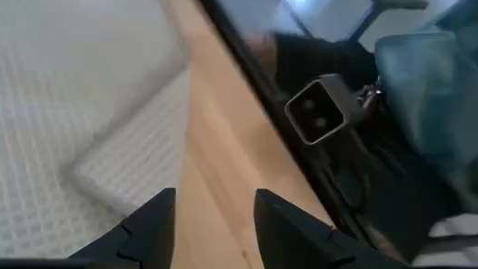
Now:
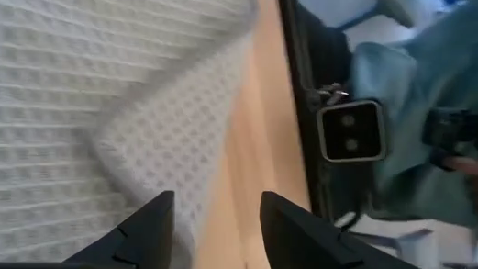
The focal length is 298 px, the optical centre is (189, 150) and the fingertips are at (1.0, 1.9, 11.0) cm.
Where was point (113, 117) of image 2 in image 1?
[83, 157]
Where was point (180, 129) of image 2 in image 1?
[140, 152]
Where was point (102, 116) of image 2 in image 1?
[74, 158]
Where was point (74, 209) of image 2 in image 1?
[68, 221]
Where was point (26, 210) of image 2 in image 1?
[32, 226]
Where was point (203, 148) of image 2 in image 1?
[163, 160]
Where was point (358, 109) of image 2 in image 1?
[314, 94]
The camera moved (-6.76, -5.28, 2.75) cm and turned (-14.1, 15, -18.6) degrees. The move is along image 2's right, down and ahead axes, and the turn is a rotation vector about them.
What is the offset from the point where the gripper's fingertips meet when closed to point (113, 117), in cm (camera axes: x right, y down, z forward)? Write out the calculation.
Match in image 1: (83, 157)
Lens distortion: small
Without the rotation = (83, 157) rotated by (14.1, -15, 18.6) degrees = (-5, 23)
Disparity in x = -5 − 113 = -118 px
Pixels from centre = -5 − 189 = -194 px
Depth = (focal length × move right − pixels from centre × move ahead) ÷ disparity = (298 × (-6.76) − (-194) × 2.75) ÷ (-118) = (-2014.48 − (-533.5)) ÷ (-118) = -1480.98 ÷ (-118) = 12.6 cm
Right of the camera = (x − centre x) × depth ÷ focal length = (113 − 189) × 12.6 ÷ 298 = -3.2 cm
Down from the camera = (y − centre y) × depth ÷ focal length = (117 − 150) × 12.6 ÷ 298 = -1.4 cm
From the fingertips = (right, down, depth) − fingertips = (-3.2, -1.4, 12.6) − (1.0, 1.9, 11.0) = (-4.2, -3.3, 1.6) cm
Would closing now pinch that exact spot? no
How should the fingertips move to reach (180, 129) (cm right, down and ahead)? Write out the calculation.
Match in image 1: (140, 152)
Lens distortion: small
Without the rotation = (140, 152) rotated by (14.1, -15, 18.6) degrees = (67, 43)
Disparity in x = 67 − 180 = -113 px
Pixels from centre = 67 − 189 = -122 px
Depth = (focal length × move right − pixels from centre × move ahead) ÷ disparity = (298 × (-6.76) − (-122) × 2.75) ÷ (-113) = (-2014.48 − (-335.5)) ÷ (-113) = -1678.98 ÷ (-113) = 14.9 cm
Right of the camera = (x − centre x) × depth ÷ focal length = (180 − 189) × 14.9 ÷ 298 = -0.4 cm
Down from the camera = (y − centre y) × depth ÷ focal length = (129 − 150) × 14.9 ÷ 298 = -1.1 cm
From the fingertips = (right, down, depth) − fingertips = (-0.4, -1.1, 14.9) − (1.0, 1.9, 11.0) = (-1.4, -3.0, 3.9) cm
Would closing now pinch that exact spot? no
